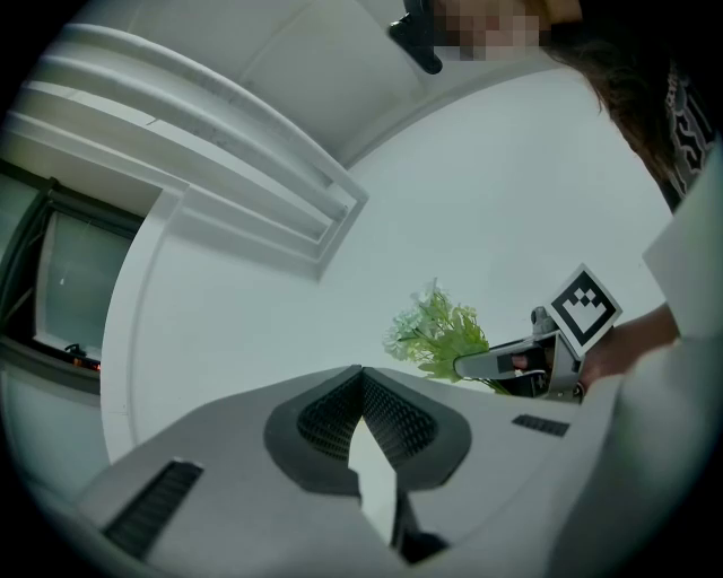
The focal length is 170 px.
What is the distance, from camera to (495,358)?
0.143 m

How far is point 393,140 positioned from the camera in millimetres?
1071

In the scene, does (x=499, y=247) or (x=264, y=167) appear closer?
(x=499, y=247)

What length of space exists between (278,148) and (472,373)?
69.29 inches

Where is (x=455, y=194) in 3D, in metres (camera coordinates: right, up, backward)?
(0.445, 0.439, -0.689)

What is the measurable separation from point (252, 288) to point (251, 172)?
70.4 cm

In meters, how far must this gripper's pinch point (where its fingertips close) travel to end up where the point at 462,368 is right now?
0.138

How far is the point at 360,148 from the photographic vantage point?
1479 mm

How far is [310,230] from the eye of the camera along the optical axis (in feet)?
4.230

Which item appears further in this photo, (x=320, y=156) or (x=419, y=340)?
(x=320, y=156)

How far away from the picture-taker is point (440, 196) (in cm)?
74.0

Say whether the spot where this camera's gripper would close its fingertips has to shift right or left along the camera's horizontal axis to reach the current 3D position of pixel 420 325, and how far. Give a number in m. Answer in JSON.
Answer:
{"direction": "right", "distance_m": 0.070}

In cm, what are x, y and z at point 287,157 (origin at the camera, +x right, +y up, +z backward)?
(-65.0, 114.1, -121.0)

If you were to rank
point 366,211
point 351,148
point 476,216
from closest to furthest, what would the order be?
point 476,216 → point 366,211 → point 351,148

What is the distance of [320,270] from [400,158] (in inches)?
38.04

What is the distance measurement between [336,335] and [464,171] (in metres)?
1.126

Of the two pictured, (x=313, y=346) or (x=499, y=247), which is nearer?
(x=499, y=247)

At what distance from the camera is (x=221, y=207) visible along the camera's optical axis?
2.514 feet

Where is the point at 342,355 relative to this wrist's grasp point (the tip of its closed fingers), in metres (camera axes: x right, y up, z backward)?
(-0.112, -0.321, -0.787)

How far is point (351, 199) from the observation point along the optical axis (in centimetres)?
119.0

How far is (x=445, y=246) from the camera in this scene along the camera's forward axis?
0.678 m

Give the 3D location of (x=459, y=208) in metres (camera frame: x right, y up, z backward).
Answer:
(0.439, 0.357, -0.667)

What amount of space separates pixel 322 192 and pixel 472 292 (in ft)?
3.320

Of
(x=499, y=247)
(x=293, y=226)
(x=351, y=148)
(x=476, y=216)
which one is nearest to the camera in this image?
(x=499, y=247)

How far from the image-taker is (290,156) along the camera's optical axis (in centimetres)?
122.3

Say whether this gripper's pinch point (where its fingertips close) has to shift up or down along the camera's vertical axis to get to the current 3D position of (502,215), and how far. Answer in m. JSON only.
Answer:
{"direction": "up", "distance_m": 0.344}

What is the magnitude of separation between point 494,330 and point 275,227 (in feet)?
4.286
